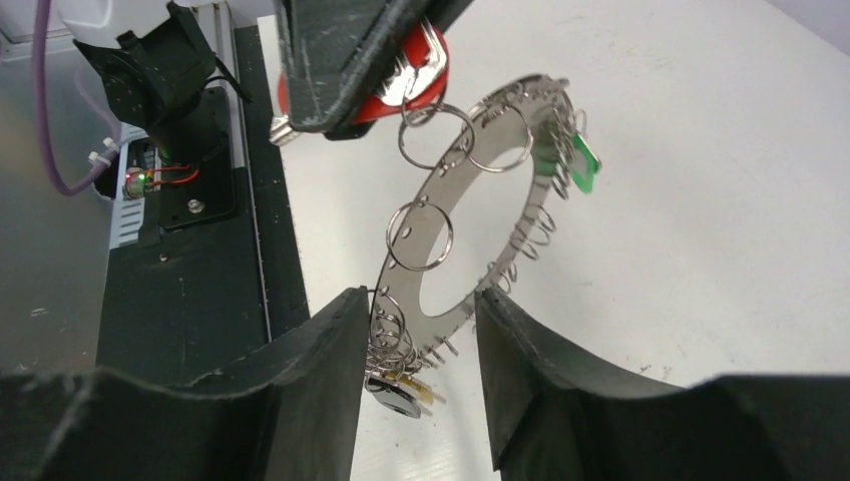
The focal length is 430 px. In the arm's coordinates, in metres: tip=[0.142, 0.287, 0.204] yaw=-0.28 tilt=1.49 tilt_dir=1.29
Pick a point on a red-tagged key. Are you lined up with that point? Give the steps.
Red-tagged key: pixel (401, 84)
Where the gripper would land, going straight down: (422, 295)
Offset right in the image ≈ -0.003 m
Offset up in the image ≈ 0.023 m
Image right, in the arm's axes = (cos(yaw), sin(yaw)) = (cos(-0.28), sin(-0.28)) = (0.961, -0.276)
Image up, in the arm's axes = (-sin(yaw), cos(yaw)) = (0.276, 0.961)
Move = offset right × image right + offset up × image up = -0.003 × (0.961, -0.276) + 0.023 × (0.276, 0.961) = (0.003, 0.023) m
Goal = tip + move = (0.142, 0.287) + (0.003, 0.023) = (0.145, 0.310) m
Length of the move = √(0.003² + 0.023²) = 0.023 m
Lined up (within 0.02 m)? 0.023 ≥ 0.02, so no
